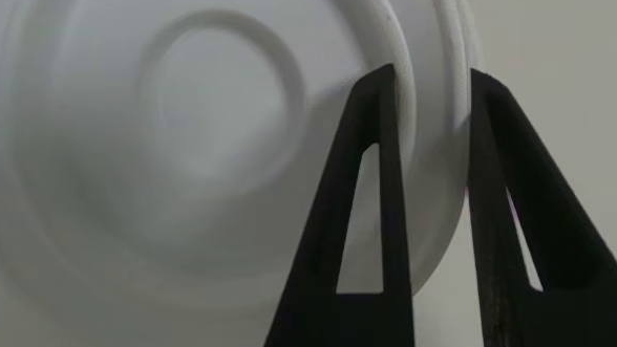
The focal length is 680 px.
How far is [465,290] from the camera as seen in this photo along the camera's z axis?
188 mm

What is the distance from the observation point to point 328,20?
0.456 feet

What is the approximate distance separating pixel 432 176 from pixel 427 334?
7.3 centimetres

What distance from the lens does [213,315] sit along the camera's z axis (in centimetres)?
14.6

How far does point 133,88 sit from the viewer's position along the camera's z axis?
15.0 centimetres

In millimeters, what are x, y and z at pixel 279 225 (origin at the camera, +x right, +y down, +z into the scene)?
(-6, 11, 148)

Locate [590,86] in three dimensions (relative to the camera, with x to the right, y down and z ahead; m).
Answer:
(0.081, -0.025, 0.186)

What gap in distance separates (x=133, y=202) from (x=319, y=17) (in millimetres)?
57

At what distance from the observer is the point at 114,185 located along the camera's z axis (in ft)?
0.500

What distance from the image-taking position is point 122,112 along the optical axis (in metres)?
0.151

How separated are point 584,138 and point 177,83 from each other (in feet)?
0.368

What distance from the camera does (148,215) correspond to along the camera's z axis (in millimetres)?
152

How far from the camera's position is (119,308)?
148 millimetres

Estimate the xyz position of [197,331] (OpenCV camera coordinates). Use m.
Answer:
(-0.022, 0.032, 0.146)

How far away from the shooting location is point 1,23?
142 mm

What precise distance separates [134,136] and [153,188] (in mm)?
12
